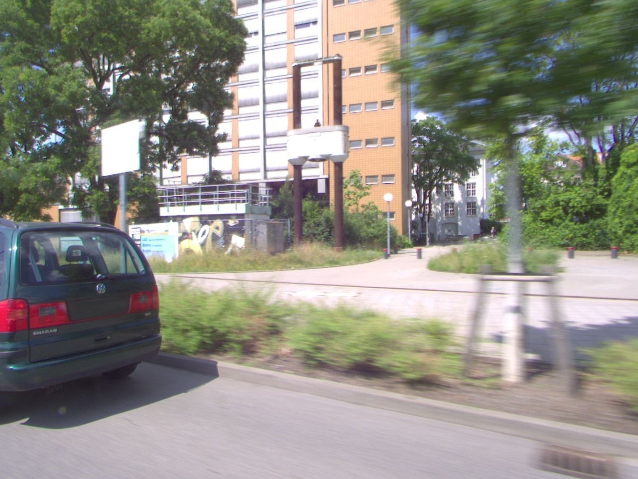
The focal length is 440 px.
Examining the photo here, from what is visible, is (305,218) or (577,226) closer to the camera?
(305,218)

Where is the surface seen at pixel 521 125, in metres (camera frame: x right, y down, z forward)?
(1.87, -1.01, 4.22)

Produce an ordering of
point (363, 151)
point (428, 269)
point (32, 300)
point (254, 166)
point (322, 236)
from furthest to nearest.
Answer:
point (254, 166), point (363, 151), point (322, 236), point (428, 269), point (32, 300)

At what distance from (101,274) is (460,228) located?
82.2m

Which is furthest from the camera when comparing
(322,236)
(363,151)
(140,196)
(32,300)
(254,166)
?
(254,166)

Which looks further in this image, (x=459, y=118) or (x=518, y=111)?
(x=459, y=118)

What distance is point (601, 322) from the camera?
7380 millimetres

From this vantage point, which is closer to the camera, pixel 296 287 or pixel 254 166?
pixel 296 287

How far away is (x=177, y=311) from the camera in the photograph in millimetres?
4400

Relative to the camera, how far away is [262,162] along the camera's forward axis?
159 ft

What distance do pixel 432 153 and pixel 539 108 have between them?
2682 inches

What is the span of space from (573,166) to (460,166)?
1396 inches

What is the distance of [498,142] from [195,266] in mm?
13899

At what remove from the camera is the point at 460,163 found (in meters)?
68.6

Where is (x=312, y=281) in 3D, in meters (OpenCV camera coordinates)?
(-0.21, 1.20, 13.16)

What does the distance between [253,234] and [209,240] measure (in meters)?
2.09

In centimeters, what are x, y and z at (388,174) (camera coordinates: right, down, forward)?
(697, -630, 4505)

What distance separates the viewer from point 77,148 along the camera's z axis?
75.6 ft

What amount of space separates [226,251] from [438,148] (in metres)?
59.3

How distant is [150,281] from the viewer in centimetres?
406

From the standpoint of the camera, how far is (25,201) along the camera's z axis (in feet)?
72.3

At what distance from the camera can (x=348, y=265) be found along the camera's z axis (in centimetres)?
1886

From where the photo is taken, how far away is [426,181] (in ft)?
216
